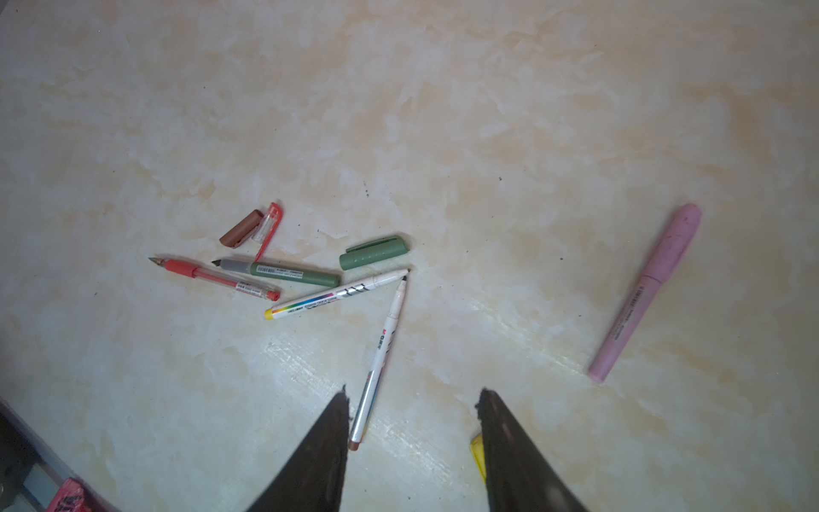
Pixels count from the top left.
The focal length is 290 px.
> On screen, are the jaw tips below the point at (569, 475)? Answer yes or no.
No.
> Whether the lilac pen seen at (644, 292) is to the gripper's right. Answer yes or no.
yes
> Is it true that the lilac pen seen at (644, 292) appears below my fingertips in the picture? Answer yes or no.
No.
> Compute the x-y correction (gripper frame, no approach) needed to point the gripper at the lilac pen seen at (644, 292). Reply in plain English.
Move 6.6 in right and 1.4 in down.
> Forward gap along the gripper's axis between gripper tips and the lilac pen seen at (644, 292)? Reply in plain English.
4.1 in ahead.
